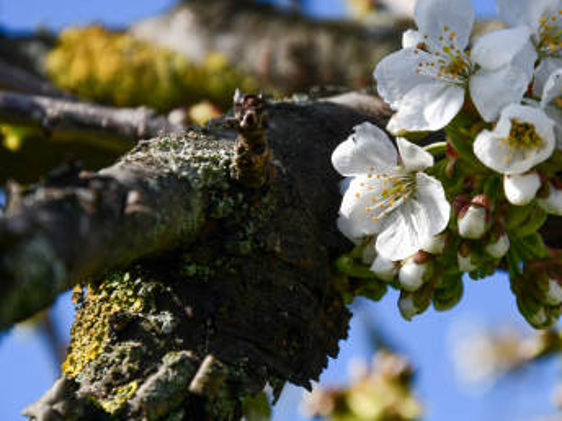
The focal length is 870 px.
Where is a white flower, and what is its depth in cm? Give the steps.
Position in the image: (451, 64)
Edges: (378, 87), (528, 39)
Span in pixels = √((528 − 378)² + (87 − 39)²) = 157 px
Real span ≈ 3.2 cm
Depth = focal length × real span / span in pixels = 870 × 3.2 / 157 = 17.7 cm
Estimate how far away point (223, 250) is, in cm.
16.9
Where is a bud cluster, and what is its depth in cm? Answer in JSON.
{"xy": [549, 288], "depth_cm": 17.9}
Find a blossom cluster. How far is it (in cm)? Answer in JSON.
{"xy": [504, 142], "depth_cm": 16.3}
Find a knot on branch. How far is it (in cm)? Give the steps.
Position in the image: (250, 141)
Edges: (249, 93), (252, 186)
Span in pixels = √((252 − 249)² + (186 − 93)²) = 93 px
Real span ≈ 1.7 cm
Depth = focal length × real span / span in pixels = 870 × 1.7 / 93 = 15.9 cm
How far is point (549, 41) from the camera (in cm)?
18.0
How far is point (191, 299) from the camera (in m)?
0.16
